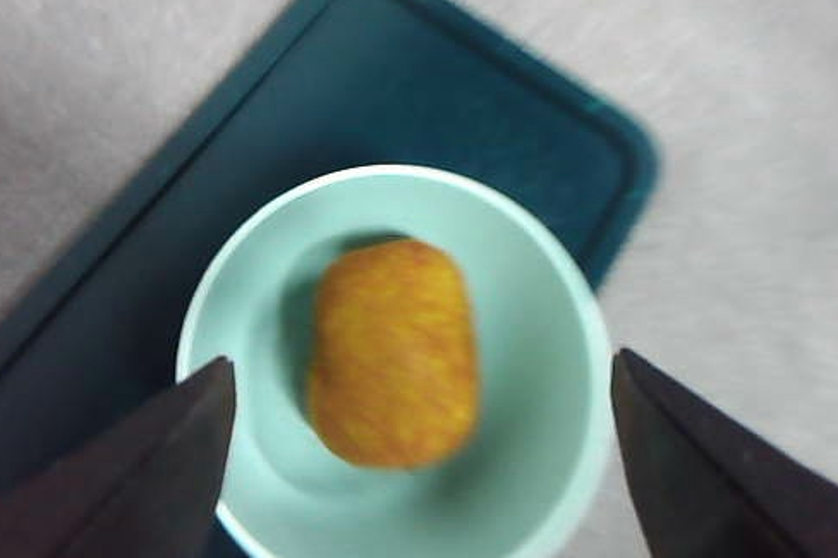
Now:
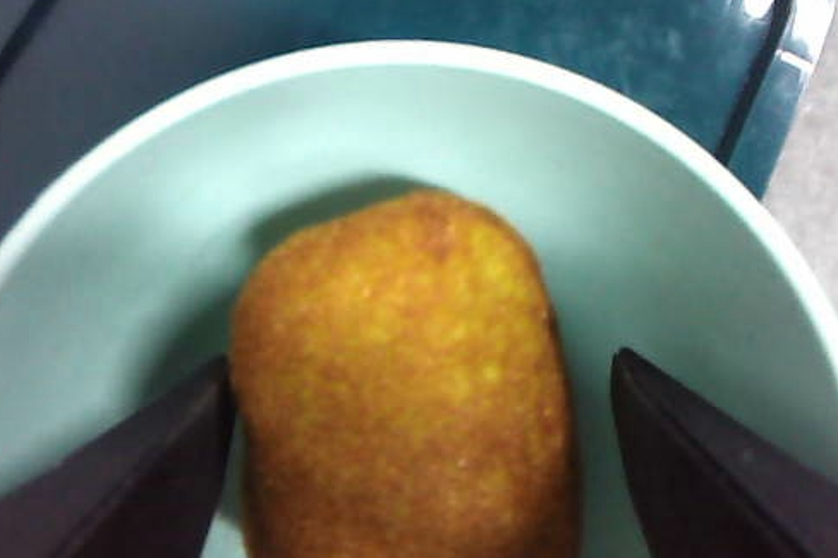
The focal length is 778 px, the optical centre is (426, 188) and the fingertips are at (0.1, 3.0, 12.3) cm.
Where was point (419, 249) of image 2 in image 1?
[410, 259]
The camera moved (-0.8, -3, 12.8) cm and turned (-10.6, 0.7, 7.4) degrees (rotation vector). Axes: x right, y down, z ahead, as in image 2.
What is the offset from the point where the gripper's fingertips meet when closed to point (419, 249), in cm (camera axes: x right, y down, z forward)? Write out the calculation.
Same point in image 1: (410, 259)
Lens distortion: small
With the camera's turn undone = (410, 259) rotated by (10.6, -0.7, -7.4) degrees = (400, 117)
Disparity in y = 117 - 249 = -132 px
Pixels from centre = 117 - 188 = -71 px
Depth = (focal length · move down - pixels from centre · move ahead) / disparity = (778 · (-3) - (-71) · 12.8) / (-132) = (-2334 - (-908.8)) / (-132) = -1425.2 / (-132) = 10.8 cm
Right of the camera = (x - centre x) · depth / focal length = (419 - 426) · 10.8 / 778 = -0.1 cm
Down from the camera = (y - centre y) · depth / focal length = (249 - 188) · 10.8 / 778 = 0.8 cm
From the fingertips = (right, down, depth) - fingertips = (-0.1, 0.8, 10.8) - (0.1, 3.0, 12.3) = (-0.2, -2.2, -1.5) cm
Would closing now pinch that exact spot? no
